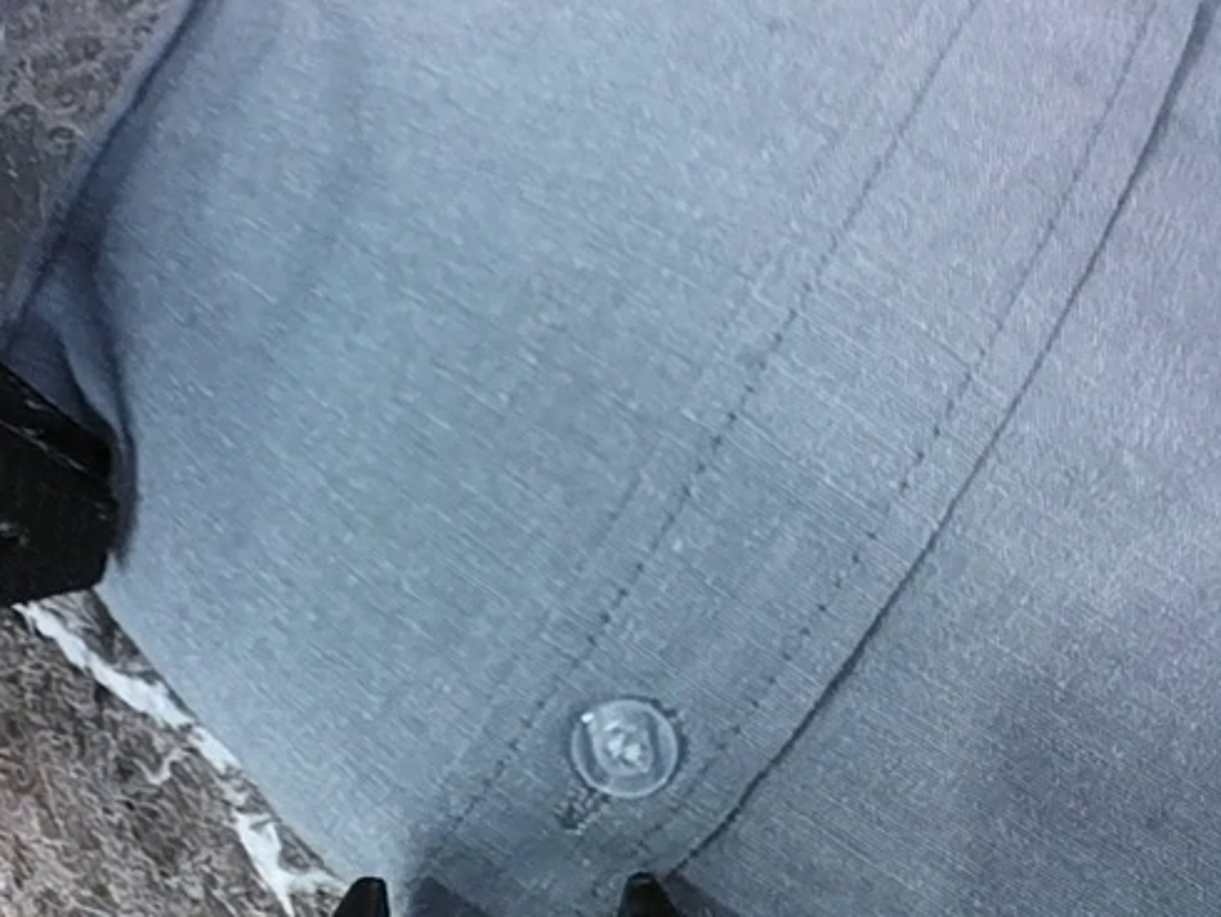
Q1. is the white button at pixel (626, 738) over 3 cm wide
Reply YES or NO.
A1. NO

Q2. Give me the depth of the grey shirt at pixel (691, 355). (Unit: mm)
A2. Somewhere near 95 mm.

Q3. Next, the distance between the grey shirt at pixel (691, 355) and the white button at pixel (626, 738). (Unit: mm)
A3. Looks like 45 mm.

